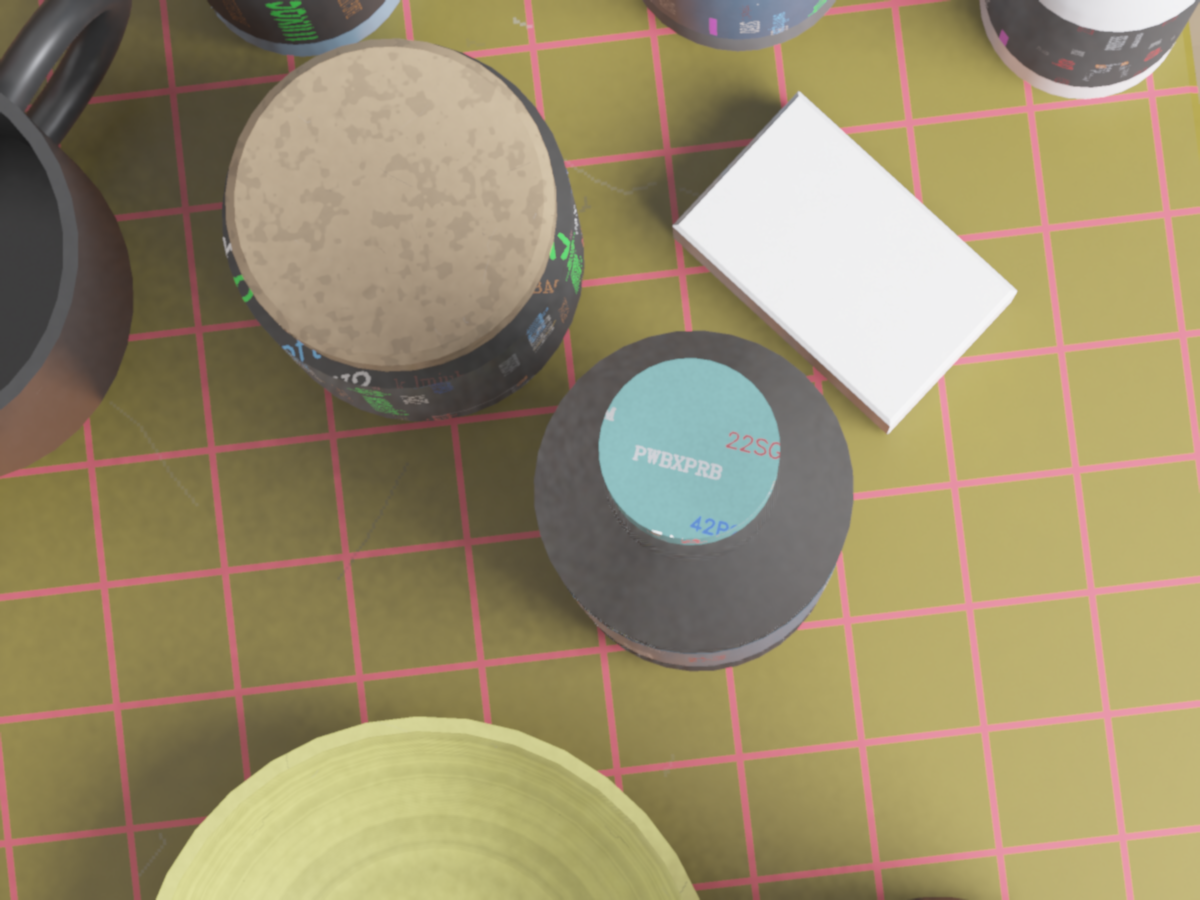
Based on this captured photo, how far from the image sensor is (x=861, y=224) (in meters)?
0.913

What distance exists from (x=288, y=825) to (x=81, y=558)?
3.06 inches

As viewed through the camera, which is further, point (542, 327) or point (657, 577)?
point (542, 327)

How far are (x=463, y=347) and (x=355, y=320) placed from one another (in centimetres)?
2.2

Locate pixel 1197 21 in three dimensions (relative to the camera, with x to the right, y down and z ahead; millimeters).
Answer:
(221, -158, 1564)

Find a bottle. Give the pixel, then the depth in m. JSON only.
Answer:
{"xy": [694, 498], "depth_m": 0.700}

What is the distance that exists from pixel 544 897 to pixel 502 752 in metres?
0.041

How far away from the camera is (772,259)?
91.3cm

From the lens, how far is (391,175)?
838 mm

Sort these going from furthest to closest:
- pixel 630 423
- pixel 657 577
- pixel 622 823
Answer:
1. pixel 622 823
2. pixel 657 577
3. pixel 630 423

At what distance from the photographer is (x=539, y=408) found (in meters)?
0.934

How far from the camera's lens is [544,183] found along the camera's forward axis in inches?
32.97

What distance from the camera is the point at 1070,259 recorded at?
0.934 metres

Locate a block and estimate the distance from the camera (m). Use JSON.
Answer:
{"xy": [843, 262], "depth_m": 0.913}

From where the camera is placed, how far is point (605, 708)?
0.928 meters

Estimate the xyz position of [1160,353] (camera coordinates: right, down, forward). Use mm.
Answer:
(123, -21, 931)

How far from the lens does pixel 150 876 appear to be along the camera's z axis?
92.8 centimetres

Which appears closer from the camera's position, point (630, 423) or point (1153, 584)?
point (630, 423)

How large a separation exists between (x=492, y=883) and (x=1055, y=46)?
218 millimetres
